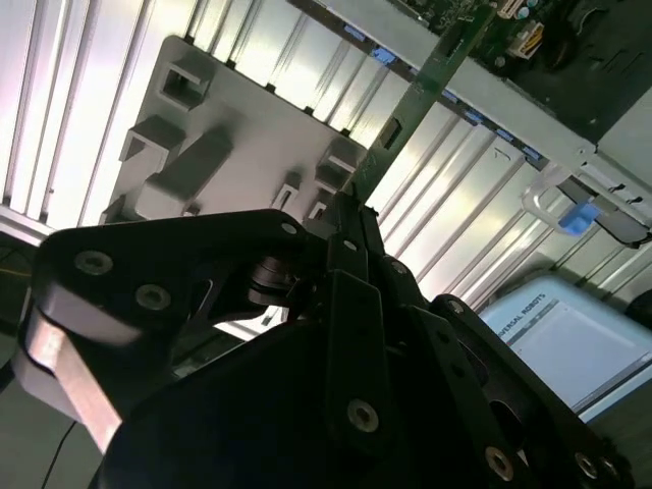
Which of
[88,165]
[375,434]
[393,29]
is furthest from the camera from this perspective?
[88,165]

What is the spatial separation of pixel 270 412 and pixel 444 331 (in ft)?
0.166

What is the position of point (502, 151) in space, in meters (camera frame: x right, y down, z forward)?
(0.170, -0.086, 0.382)

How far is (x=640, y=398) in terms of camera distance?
1.801 metres

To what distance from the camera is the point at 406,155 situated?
390 millimetres

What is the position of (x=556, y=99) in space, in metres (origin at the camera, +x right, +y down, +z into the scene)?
(0.152, -0.093, 0.262)

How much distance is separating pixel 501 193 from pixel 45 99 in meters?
0.453

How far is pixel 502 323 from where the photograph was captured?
445 millimetres

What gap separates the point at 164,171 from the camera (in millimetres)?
283

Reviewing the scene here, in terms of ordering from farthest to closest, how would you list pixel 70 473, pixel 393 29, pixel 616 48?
1. pixel 70 473
2. pixel 616 48
3. pixel 393 29

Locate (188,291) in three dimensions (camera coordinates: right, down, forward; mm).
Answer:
(-27, 10, 79)

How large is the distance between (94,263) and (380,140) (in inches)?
4.82

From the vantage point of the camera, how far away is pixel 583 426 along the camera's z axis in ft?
0.307

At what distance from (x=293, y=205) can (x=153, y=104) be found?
16.1cm

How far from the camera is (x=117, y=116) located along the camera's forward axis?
15.12 inches

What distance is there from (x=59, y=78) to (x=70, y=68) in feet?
0.052

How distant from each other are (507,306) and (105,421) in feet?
1.438

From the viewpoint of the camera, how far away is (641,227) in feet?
0.783

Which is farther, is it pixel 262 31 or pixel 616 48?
pixel 262 31

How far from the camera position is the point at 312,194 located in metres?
0.407

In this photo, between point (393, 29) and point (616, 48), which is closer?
point (393, 29)

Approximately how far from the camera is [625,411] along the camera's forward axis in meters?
1.848
